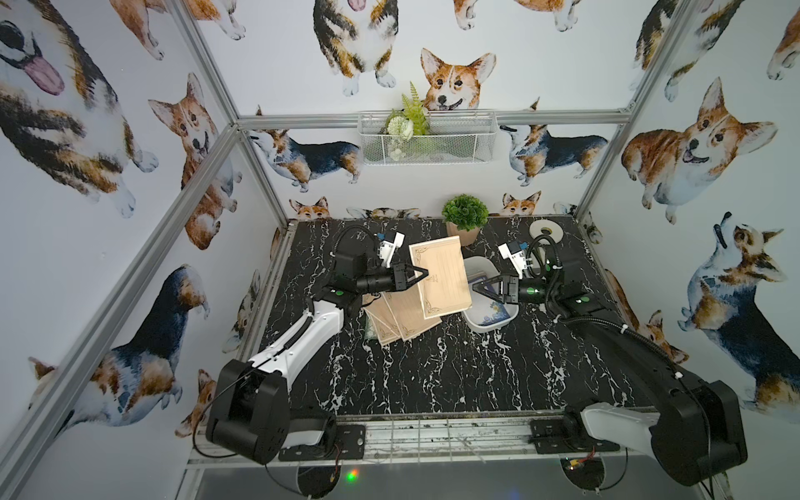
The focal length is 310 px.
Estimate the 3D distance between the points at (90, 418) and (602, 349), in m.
0.87
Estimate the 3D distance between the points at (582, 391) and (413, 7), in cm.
106.5
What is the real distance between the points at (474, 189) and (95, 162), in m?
0.99
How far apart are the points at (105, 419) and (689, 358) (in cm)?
125.3
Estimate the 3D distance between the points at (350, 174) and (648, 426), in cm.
102.4
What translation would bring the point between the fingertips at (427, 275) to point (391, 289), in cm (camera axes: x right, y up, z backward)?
-8.5, -2.7, 5.6
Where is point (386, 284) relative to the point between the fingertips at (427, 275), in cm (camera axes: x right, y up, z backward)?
-9.5, -1.5, 6.5
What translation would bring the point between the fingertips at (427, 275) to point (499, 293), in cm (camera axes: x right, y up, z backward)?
15.4, -3.1, 8.7
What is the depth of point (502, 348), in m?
0.90
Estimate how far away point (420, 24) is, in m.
0.78
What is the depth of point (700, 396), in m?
0.44
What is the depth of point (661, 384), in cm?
44.5
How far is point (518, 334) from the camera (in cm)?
93.3
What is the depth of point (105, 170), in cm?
54.5
